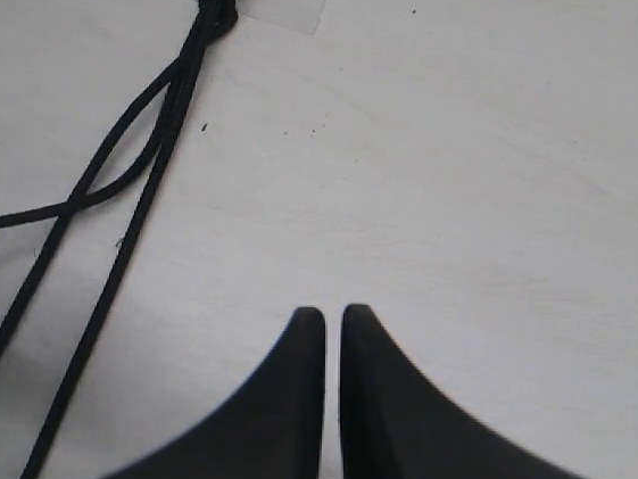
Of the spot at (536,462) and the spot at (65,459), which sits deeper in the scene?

spot at (65,459)

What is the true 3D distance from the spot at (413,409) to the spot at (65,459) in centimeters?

23.8

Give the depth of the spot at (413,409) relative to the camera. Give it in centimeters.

7.7

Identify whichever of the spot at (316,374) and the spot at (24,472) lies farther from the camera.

spot at (24,472)

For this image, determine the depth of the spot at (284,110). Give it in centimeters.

32.2

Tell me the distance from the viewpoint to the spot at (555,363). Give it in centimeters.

28.3

